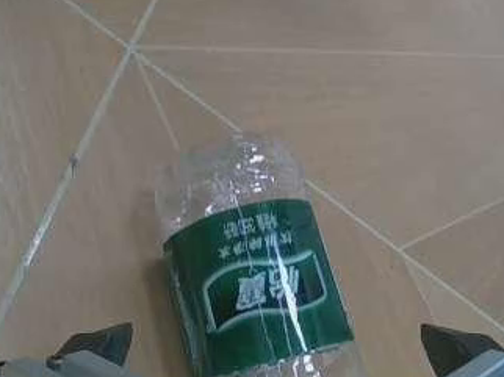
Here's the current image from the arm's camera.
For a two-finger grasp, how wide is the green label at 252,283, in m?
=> Maybe 0.059 metres.
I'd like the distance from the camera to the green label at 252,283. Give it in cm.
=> Maybe 21.4 centimetres.
